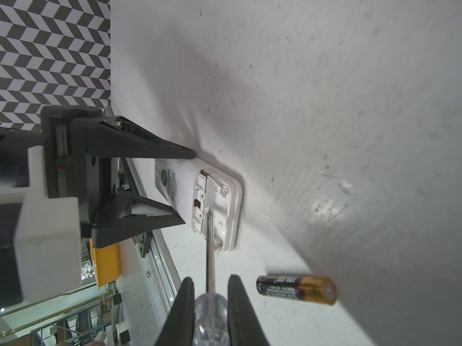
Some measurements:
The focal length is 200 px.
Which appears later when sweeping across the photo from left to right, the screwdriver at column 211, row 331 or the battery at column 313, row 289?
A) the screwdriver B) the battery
B) the battery
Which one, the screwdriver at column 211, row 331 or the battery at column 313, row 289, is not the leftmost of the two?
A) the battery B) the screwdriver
A) the battery
